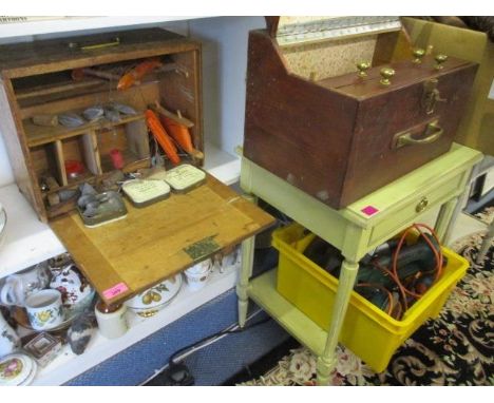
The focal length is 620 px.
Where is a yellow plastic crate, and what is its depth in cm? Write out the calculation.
Pixel: (361, 312)
Edges: (279, 274), (424, 321)
Size in the image = sqrt((424 - 279)^2 + (321 - 274)^2) = 152 px
True size ≈ 37.1 cm
Distance from the camera = focal length * true size / size in the image = 620 * 37.1 / 152 = 151.3 cm
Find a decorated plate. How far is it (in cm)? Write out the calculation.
Pixel: (61, 326)
Edges: (17, 322), (90, 304)
Size in the image = sqrt((90 - 17)^2 + (322 - 304)^2) = 75 px
True size ≈ 16.9 cm
Distance from the camera = focal length * true size / size in the image = 620 * 16.9 / 75 = 139.7 cm
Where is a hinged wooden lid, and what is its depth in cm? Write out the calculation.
Pixel: (159, 238)
Edges: (77, 262), (263, 211)
Size in the image = sqrt((263 - 77)^2 + (262 - 211)^2) = 193 px
True size ≈ 37.9 cm
Distance from the camera = focal length * true size / size in the image = 620 * 37.9 / 193 = 121.8 cm
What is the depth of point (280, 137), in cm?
125.8
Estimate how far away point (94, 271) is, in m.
1.131
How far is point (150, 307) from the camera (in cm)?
147.3
